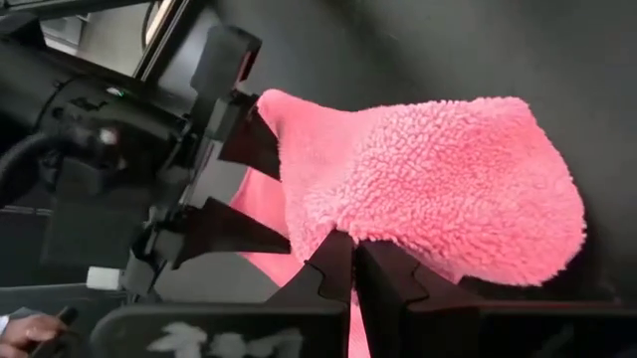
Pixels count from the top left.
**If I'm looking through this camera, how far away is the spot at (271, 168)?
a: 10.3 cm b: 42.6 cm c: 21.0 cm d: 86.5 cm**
c

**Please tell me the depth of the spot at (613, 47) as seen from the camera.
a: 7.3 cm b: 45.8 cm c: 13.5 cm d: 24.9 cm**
c

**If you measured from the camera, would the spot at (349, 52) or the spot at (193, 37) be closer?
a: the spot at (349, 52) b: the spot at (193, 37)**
a

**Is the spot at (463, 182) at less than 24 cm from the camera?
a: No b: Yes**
b

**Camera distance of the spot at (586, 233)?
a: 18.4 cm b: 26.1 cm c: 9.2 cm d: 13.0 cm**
d

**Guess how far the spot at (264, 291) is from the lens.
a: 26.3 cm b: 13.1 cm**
a

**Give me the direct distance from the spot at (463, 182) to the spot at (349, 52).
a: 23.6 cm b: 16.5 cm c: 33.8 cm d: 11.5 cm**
b

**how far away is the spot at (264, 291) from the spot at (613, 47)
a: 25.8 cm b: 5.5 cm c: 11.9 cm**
a

